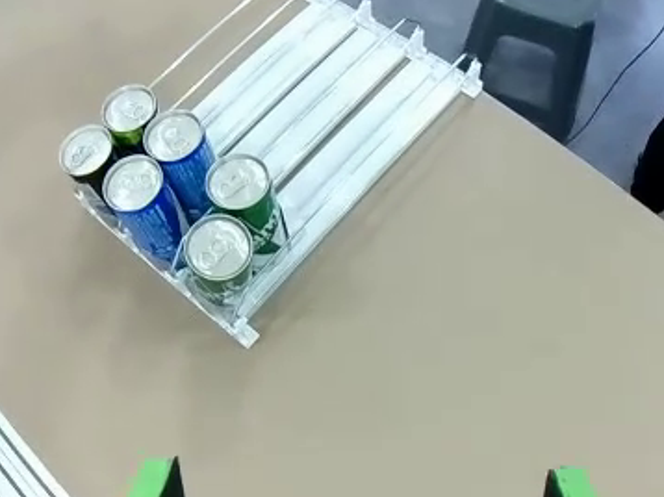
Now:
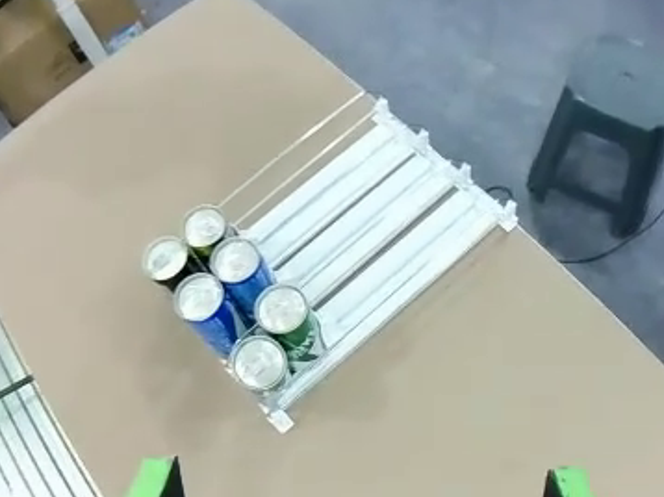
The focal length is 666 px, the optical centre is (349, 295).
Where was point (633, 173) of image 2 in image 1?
[560, 77]
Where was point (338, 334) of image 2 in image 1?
[300, 221]
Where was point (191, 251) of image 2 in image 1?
[117, 139]
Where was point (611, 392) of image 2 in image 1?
[618, 255]
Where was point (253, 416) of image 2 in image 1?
[209, 332]
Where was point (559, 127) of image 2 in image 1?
[481, 32]
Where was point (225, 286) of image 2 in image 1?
[163, 167]
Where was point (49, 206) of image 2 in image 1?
out of view
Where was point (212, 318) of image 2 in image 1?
[152, 205]
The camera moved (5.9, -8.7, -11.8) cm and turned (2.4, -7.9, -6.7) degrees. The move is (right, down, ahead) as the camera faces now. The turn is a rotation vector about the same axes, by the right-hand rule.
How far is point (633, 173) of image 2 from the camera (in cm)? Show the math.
In image 1: (560, 77)
Lens distortion: too large to triangulate
Depth ≈ 150.9 cm
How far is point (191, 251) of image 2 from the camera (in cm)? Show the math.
In image 1: (117, 139)
Lens distortion: too large to triangulate
Depth ≈ 71.5 cm
